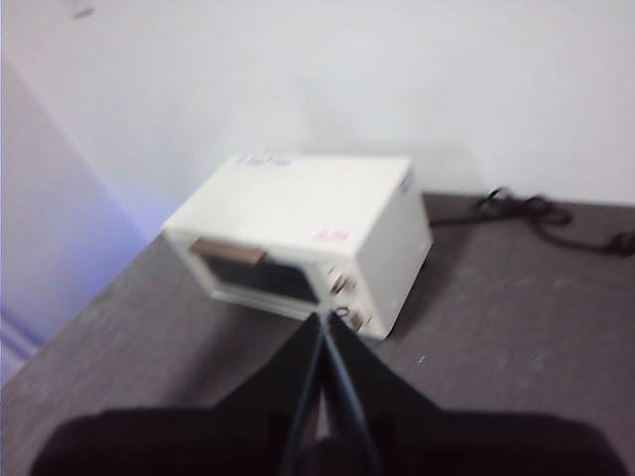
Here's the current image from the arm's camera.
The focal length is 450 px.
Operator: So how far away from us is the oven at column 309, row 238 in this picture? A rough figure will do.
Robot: 23 inches.
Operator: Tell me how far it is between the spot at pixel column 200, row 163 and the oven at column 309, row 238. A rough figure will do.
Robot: roughly 29 inches
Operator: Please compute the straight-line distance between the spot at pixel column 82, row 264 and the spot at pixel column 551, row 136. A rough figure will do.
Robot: My estimate is 60 inches.
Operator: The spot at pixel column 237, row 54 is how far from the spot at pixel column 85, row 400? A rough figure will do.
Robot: I get 27 inches.
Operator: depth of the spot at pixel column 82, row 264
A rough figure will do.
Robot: Looks like 62 inches.
